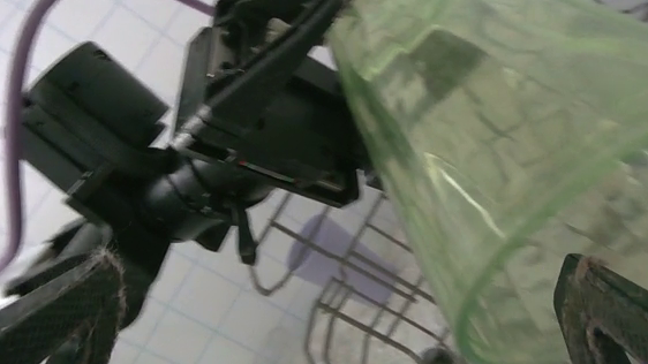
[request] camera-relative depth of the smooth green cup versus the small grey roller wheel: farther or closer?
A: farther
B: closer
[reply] B
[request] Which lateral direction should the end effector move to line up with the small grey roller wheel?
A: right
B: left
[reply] A
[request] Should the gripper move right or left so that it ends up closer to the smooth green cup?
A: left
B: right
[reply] B
